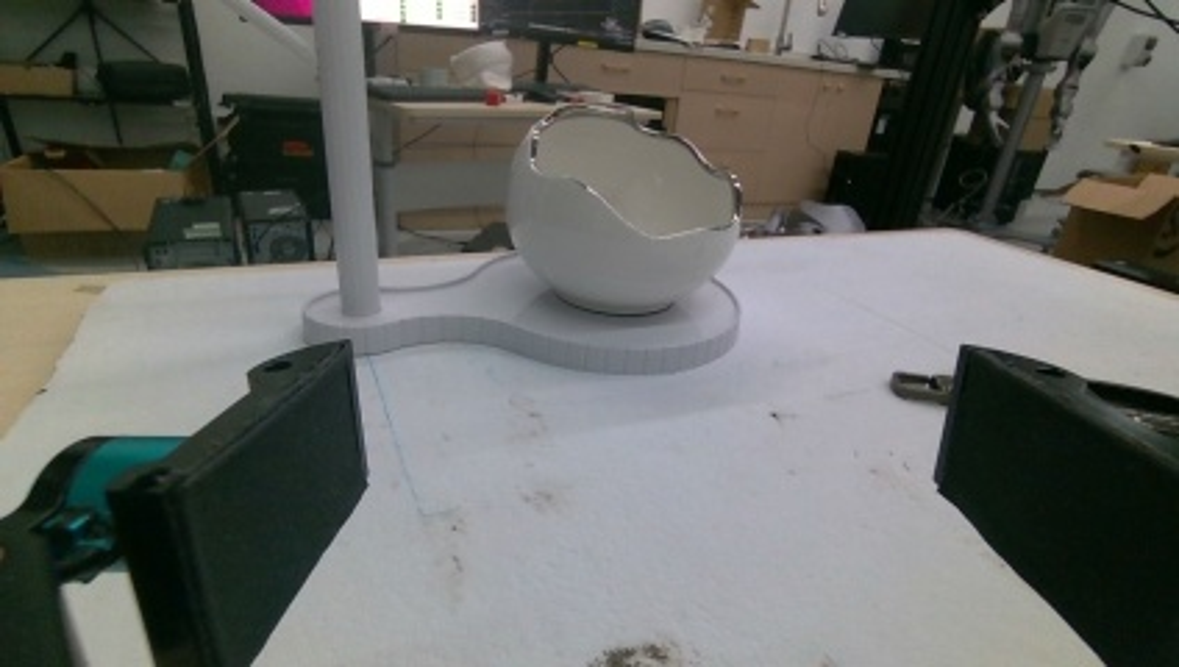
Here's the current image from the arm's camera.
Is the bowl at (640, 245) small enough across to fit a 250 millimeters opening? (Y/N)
Y
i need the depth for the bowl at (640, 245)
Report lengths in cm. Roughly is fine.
30 centimeters
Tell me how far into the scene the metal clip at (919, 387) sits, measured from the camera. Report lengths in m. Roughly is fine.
0.32 meters
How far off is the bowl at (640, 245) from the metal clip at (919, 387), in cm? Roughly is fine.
17 centimeters
